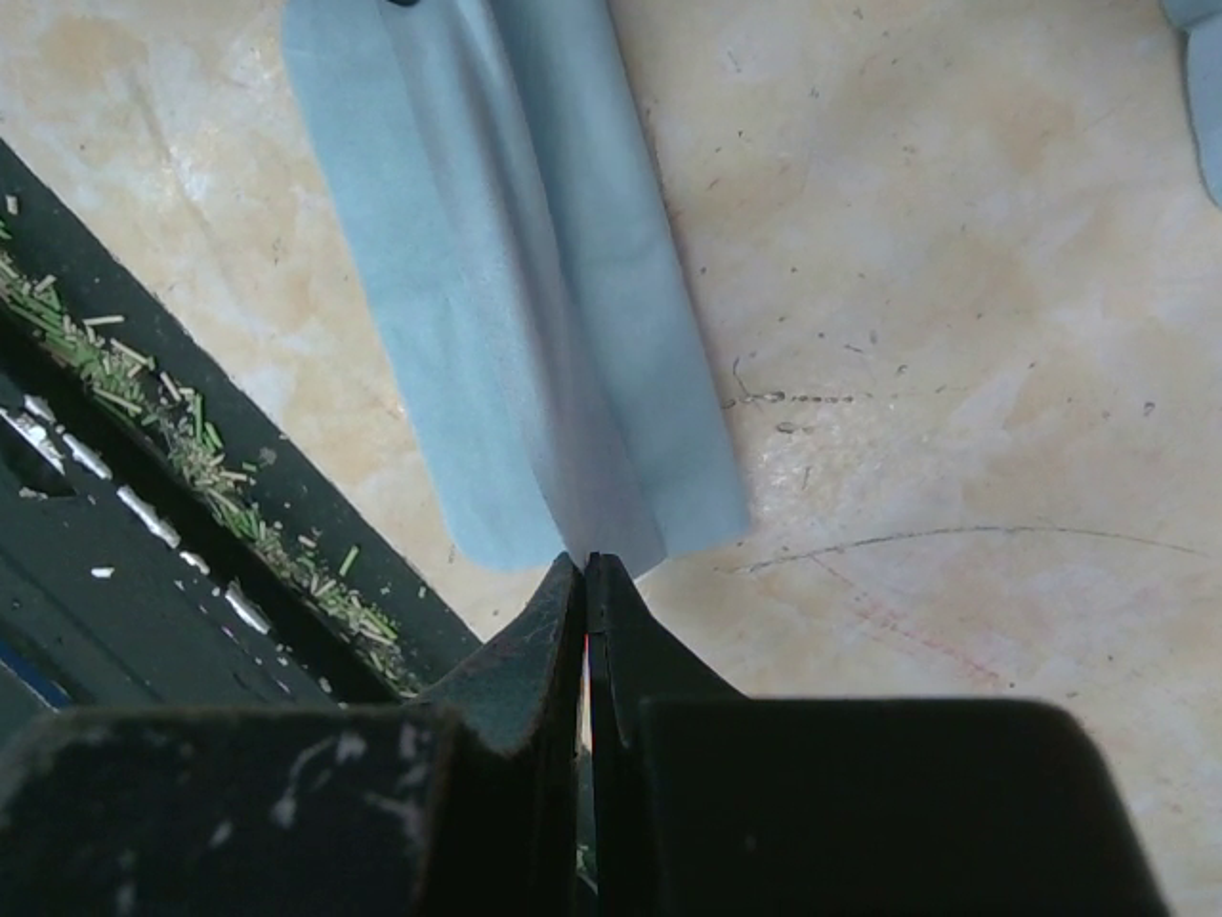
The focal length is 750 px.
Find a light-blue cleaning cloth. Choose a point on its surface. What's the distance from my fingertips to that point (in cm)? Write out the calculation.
Where the fingertips would meet: at (592, 566), depth ≈ 14.9 cm
Light-blue cleaning cloth: at (482, 151), depth ≈ 14.1 cm
Forward = object depth − fingertip depth = 14.1 − 14.9 = -0.8 cm
Right of the fingertips ≈ -2.1 cm
Down from the fingertips ≈ -7.9 cm
Straight-line distance = √(forward² + right² + down²) = √((-0.8)² + (-2.1)² + (-7.9)²) = 8.2 cm
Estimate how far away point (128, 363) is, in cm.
19.6
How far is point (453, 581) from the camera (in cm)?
18.8
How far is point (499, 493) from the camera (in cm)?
18.0
